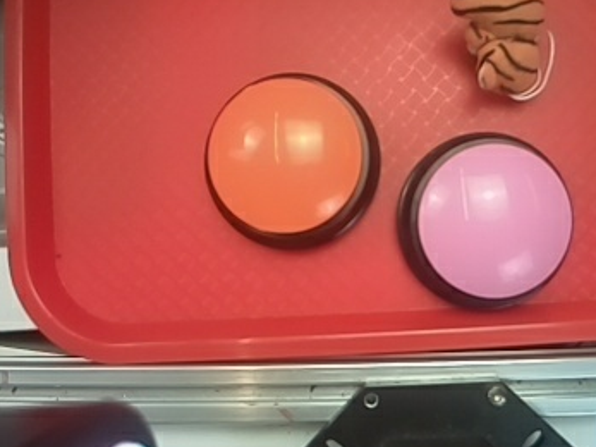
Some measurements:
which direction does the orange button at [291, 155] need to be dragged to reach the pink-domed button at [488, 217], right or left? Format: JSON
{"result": "right"}
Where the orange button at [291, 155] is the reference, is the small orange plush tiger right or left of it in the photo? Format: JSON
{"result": "right"}
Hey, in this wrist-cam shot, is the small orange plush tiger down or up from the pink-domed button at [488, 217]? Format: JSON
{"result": "up"}
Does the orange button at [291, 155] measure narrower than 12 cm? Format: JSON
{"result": true}
